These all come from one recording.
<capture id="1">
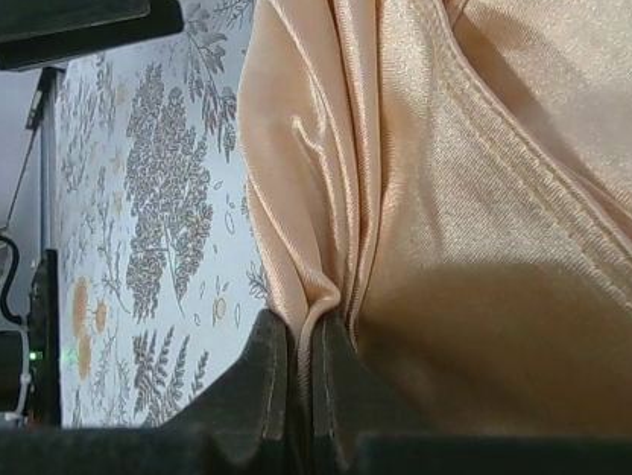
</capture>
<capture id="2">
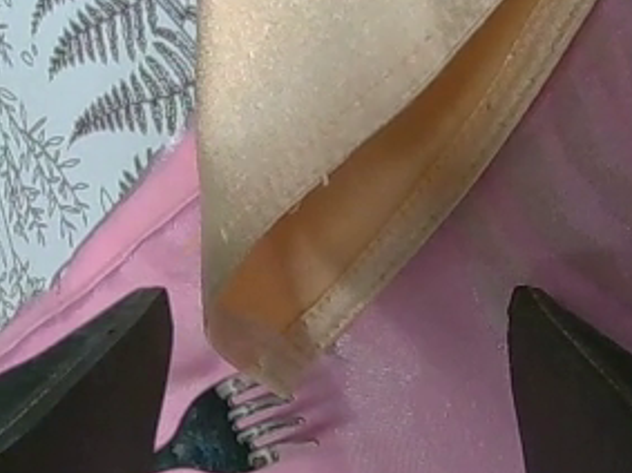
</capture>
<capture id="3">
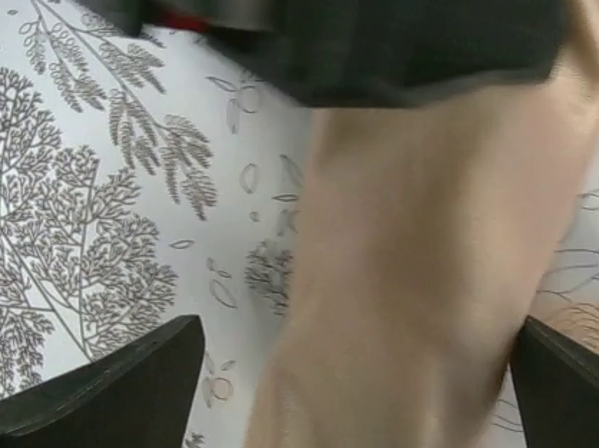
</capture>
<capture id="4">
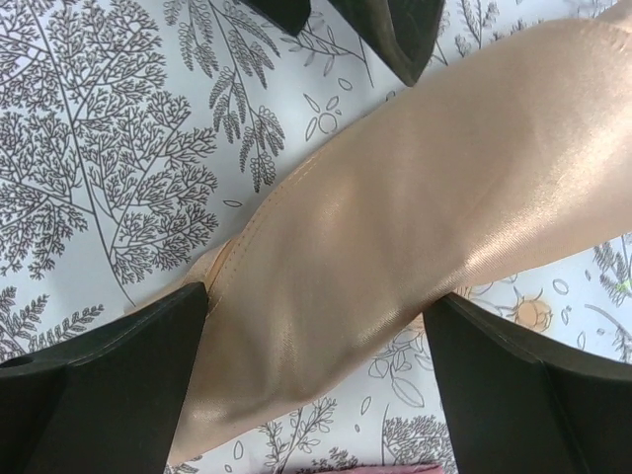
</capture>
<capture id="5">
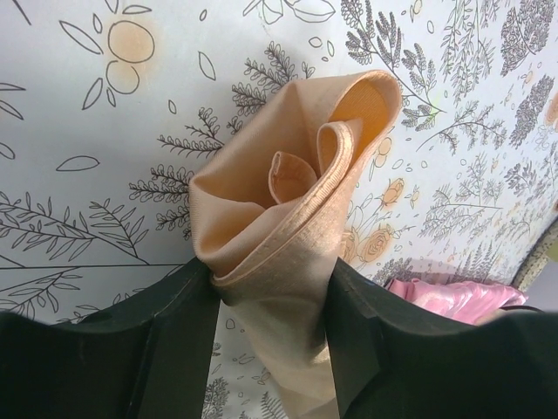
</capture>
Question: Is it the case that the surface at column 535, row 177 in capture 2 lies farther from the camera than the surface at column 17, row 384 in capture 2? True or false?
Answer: true

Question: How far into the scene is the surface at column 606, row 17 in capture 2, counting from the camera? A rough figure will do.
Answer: Estimated at 12 cm.

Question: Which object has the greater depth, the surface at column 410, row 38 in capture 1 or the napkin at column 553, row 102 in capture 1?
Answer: Looks like the surface at column 410, row 38 in capture 1.

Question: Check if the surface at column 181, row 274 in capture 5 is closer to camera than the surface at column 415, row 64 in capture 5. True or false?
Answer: true

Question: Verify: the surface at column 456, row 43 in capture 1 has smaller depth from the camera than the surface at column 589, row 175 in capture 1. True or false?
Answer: false

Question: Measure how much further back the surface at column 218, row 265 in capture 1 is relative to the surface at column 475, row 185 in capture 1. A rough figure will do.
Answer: Roughly 11 cm.

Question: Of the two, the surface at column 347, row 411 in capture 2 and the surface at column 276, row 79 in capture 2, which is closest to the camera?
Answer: Looks like the surface at column 276, row 79 in capture 2.

